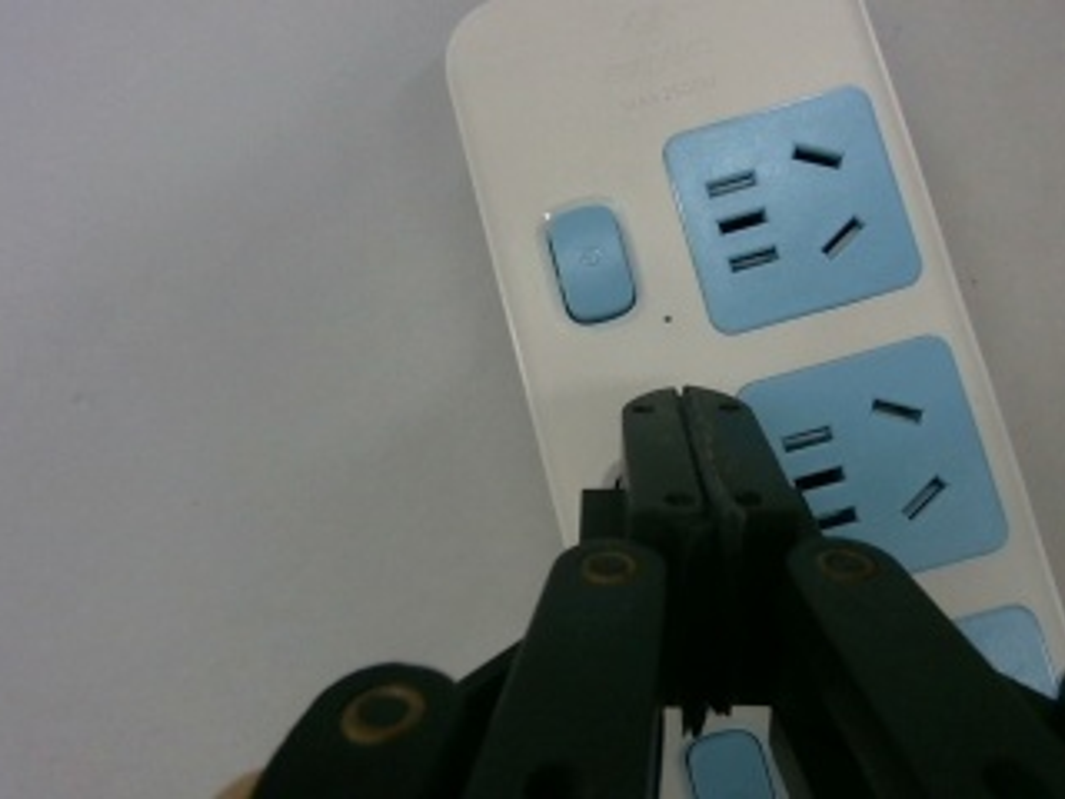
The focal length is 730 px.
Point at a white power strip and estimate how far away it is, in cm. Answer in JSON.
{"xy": [600, 84], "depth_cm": 12.2}
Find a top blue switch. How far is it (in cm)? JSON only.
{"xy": [590, 264], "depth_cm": 11.7}
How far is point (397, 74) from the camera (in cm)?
15.5
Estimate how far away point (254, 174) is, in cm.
15.4
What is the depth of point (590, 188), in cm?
12.0
